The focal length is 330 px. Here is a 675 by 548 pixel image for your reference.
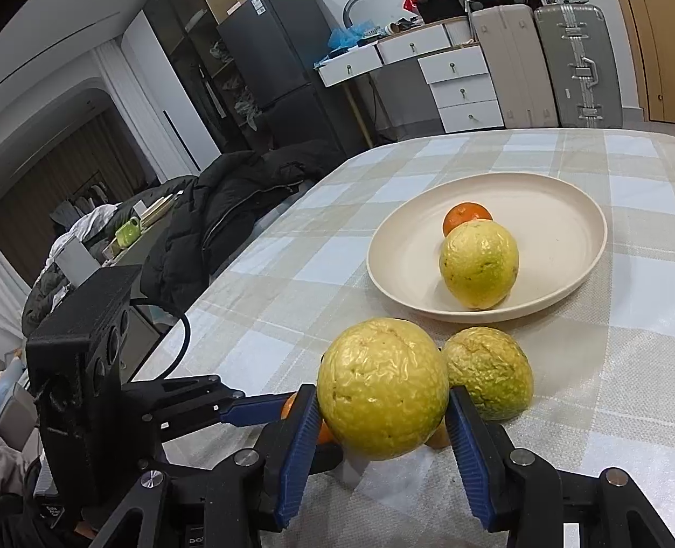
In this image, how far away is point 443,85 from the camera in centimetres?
160.7

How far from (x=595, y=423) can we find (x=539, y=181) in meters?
0.240

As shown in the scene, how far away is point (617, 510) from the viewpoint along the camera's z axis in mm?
38

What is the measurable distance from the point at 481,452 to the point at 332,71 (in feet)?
7.375

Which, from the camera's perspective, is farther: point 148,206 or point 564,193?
point 148,206

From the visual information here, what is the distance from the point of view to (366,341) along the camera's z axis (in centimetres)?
10.8

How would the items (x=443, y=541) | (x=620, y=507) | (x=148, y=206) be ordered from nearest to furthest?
1. (x=620, y=507)
2. (x=443, y=541)
3. (x=148, y=206)

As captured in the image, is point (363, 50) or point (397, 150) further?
point (363, 50)

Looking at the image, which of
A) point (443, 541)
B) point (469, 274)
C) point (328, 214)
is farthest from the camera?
point (328, 214)

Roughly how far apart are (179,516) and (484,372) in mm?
136

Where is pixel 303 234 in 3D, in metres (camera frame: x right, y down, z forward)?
(-0.048, -0.056, 0.466)

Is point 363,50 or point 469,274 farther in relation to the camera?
point 363,50

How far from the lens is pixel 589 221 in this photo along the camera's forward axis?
8.38 inches

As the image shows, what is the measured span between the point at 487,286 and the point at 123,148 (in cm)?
494.0

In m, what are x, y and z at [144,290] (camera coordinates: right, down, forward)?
(-0.645, 0.034, 0.961)

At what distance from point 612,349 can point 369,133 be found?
2.469 metres

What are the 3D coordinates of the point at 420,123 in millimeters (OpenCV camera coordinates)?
(572, -1130, 2215)

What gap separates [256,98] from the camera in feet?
7.476

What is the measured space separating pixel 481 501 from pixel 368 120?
2.569 meters

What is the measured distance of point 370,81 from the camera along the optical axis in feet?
7.034

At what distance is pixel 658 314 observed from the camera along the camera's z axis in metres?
0.138

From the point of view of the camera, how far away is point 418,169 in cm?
48.4

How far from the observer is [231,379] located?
28.8cm
